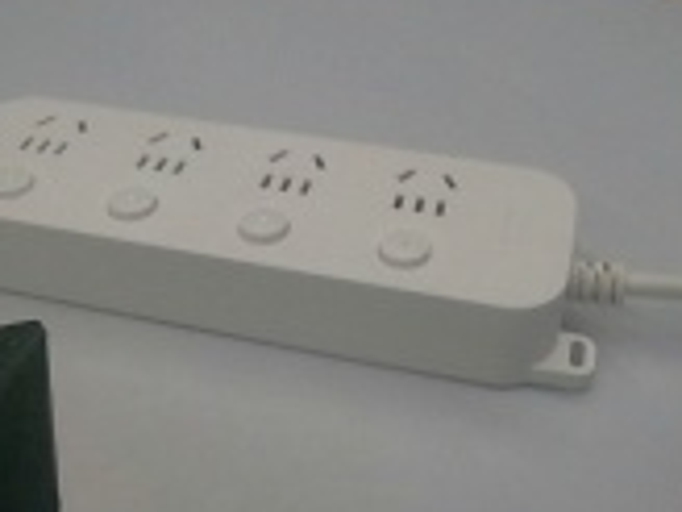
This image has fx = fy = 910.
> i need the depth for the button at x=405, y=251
about 25.6 cm
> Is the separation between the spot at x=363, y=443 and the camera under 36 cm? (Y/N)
Y
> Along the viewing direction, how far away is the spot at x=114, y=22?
about 43.5 cm
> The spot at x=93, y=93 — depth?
about 38.5 cm
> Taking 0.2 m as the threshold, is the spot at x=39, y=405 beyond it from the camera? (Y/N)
N
